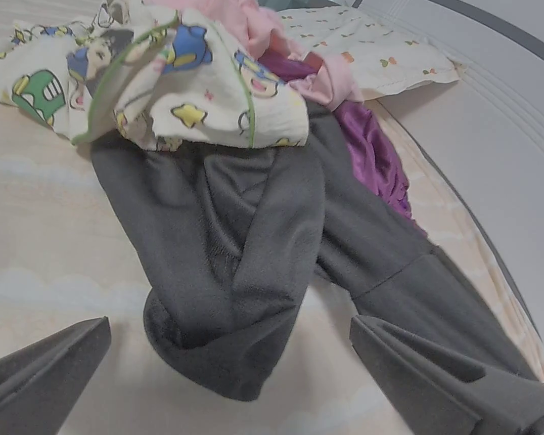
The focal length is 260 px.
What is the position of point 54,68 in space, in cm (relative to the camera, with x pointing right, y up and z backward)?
(-14.9, 10.3, -12.6)

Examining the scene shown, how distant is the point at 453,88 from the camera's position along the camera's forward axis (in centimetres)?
59.7

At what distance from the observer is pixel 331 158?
7.71 inches

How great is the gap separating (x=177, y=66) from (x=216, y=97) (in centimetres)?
2.9

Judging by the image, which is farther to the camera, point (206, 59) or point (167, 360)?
point (206, 59)

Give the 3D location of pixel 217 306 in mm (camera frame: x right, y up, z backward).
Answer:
(-24, -40, -114)

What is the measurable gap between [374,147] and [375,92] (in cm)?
39.5

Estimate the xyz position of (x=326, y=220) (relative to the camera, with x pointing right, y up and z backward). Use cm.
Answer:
(3.5, -0.2, -16.8)

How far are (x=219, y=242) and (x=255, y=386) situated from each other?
0.245 feet

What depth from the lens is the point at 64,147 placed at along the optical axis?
5.51 inches

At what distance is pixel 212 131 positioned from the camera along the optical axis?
145 millimetres

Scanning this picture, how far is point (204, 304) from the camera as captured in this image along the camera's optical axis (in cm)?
11.2

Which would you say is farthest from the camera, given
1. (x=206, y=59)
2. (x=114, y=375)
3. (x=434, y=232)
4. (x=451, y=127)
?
(x=451, y=127)

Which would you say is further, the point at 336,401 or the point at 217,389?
the point at 336,401

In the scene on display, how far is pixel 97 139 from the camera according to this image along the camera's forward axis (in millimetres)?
144

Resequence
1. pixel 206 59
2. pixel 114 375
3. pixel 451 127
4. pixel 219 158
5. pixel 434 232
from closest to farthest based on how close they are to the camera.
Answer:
pixel 114 375
pixel 206 59
pixel 219 158
pixel 434 232
pixel 451 127

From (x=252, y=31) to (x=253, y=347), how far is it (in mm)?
220

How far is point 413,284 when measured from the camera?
148 millimetres

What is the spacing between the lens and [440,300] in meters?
0.141

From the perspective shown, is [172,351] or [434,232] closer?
[172,351]

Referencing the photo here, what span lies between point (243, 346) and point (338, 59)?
0.798 ft

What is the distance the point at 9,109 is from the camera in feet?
0.412
